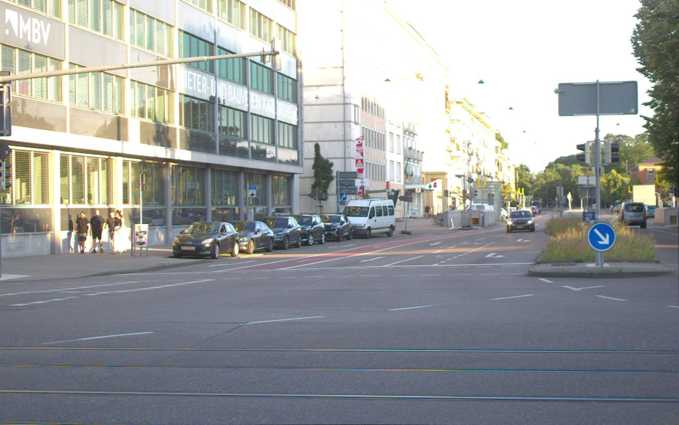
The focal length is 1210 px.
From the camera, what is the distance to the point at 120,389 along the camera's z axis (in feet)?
33.2

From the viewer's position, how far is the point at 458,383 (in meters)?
10.1

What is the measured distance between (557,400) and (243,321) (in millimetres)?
7219

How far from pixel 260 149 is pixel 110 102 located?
23.0 meters

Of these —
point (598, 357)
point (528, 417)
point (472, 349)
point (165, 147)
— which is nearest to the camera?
point (528, 417)

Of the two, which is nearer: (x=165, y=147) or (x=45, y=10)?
(x=45, y=10)

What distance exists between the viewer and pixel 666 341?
13087 mm

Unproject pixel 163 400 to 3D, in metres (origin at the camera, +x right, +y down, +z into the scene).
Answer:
(-1.37, 1.50, 9.55)

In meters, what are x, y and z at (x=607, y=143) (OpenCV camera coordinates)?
(6.89, -1.64, 30.85)

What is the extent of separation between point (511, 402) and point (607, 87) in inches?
893

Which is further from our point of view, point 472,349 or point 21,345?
point 21,345

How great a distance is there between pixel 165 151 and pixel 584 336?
45729 mm

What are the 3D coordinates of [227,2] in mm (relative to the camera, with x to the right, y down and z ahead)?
(-6201, -11549, 68486)

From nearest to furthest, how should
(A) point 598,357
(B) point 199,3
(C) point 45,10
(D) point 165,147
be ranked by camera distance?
(A) point 598,357 < (C) point 45,10 < (D) point 165,147 < (B) point 199,3

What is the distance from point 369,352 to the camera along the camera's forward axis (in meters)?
12.5

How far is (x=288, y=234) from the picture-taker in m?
58.7

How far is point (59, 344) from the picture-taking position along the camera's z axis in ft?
44.6

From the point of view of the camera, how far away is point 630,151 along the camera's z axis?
30691mm

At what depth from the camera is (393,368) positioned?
11310 millimetres

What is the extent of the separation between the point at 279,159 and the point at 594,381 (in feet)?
226

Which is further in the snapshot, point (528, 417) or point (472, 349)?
point (472, 349)

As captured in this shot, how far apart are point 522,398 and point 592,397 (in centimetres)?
56

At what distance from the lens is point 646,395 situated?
9.42 meters
